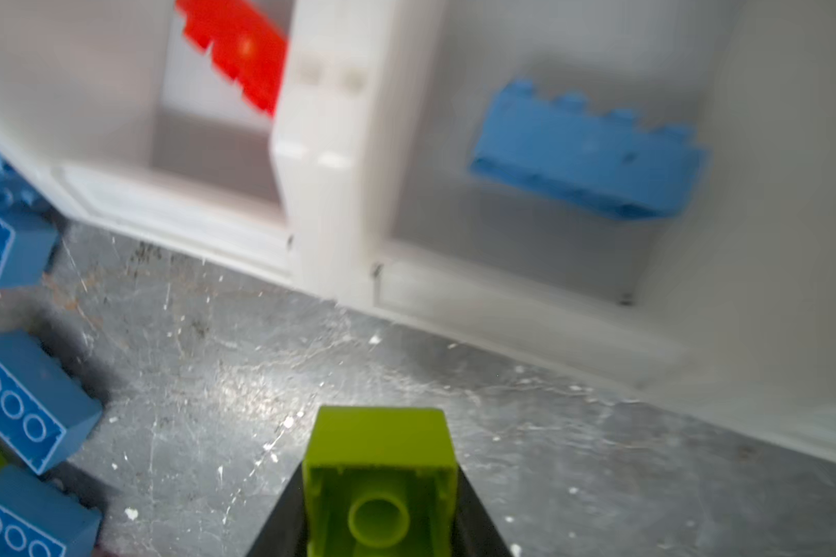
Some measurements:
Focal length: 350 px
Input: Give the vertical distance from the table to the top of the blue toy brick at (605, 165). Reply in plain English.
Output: Its top is 3.5 centimetres up.
